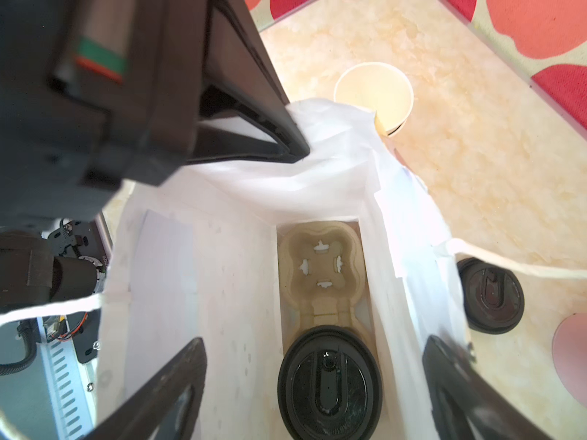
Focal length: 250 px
[INFO] camera depth of the black lid at (494, 300): 306 mm.
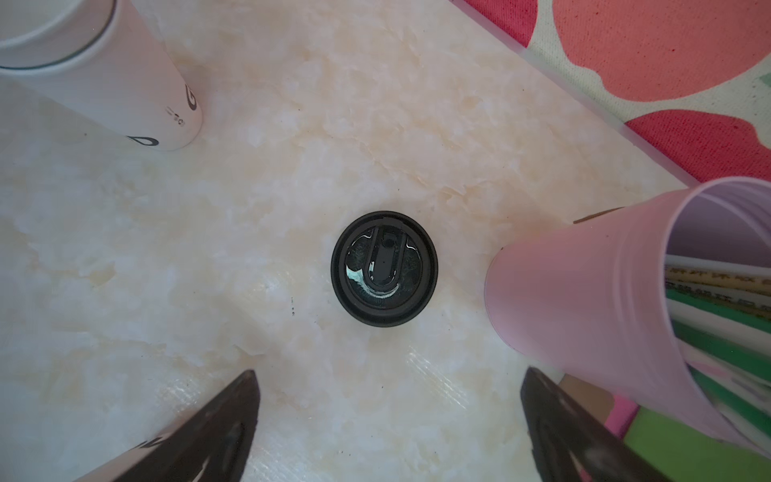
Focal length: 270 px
[INFO] camera depth of the white cup at (119, 82): 167 mm.
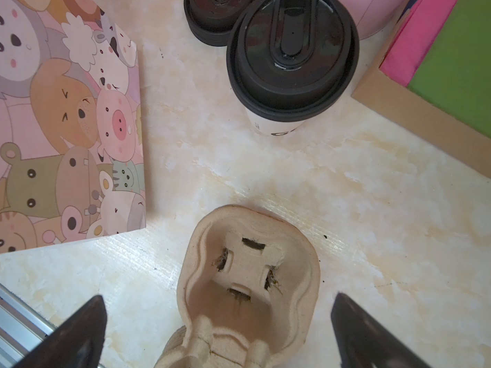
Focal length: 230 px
[INFO] camera depth of the black lid at (294, 42): 151 mm.
